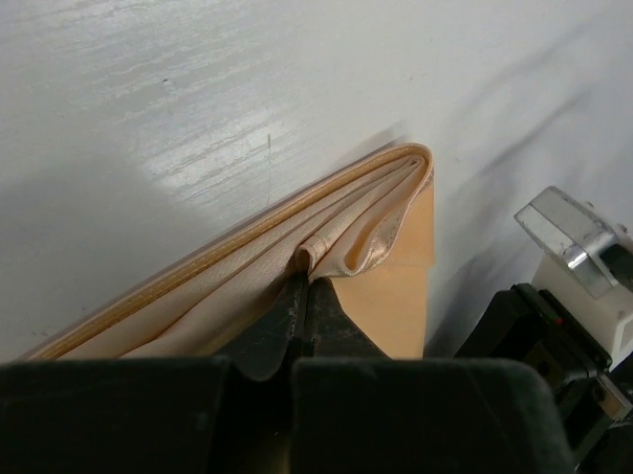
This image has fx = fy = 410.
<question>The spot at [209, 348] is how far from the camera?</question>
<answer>~13 centimeters</answer>
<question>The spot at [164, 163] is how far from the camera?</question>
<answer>~11 centimeters</answer>
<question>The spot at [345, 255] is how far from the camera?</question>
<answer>~14 centimeters</answer>
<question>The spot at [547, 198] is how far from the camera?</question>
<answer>~19 centimeters</answer>
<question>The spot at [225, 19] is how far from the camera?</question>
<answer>~10 centimeters</answer>
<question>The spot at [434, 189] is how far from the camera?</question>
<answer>~19 centimeters</answer>
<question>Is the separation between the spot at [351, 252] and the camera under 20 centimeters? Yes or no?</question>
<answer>yes</answer>
